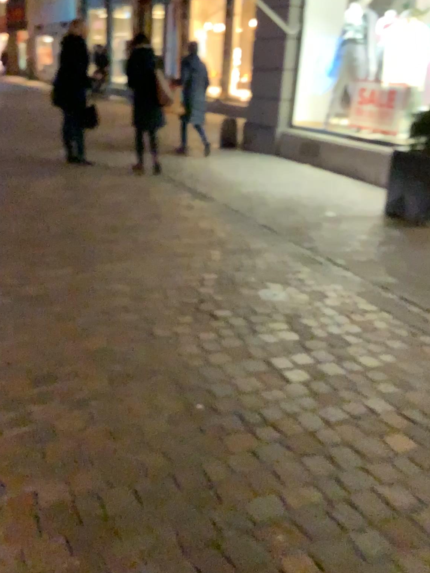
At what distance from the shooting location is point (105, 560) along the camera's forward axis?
1603 mm

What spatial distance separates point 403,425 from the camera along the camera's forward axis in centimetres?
230

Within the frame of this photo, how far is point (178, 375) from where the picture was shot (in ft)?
8.27

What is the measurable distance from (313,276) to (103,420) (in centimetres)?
207

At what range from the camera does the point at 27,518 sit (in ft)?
5.69

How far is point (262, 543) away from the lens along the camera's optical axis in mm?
1676

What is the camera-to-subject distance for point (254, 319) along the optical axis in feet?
10.3

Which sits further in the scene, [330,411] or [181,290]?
[181,290]

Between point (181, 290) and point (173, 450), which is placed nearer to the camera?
point (173, 450)

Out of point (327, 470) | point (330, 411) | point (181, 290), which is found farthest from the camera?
point (181, 290)

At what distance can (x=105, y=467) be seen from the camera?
6.37 feet

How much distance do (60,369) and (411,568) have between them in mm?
1510

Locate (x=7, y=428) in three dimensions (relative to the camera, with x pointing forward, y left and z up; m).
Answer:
(2.12, 0.72, -0.49)

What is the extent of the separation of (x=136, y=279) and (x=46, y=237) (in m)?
1.01

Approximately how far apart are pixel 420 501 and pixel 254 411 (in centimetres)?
67

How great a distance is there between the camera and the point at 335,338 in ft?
9.89

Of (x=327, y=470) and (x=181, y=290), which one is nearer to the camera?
(x=327, y=470)

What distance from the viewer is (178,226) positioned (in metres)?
4.72

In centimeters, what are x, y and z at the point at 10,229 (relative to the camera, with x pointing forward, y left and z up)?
(432, 146, 41)

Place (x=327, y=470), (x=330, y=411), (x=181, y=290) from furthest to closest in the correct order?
(x=181, y=290)
(x=330, y=411)
(x=327, y=470)

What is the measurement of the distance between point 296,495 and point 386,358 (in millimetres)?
1173

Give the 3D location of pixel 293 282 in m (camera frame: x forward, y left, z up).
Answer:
(3.76, -0.49, 0.02)

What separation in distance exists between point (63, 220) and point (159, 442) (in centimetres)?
288
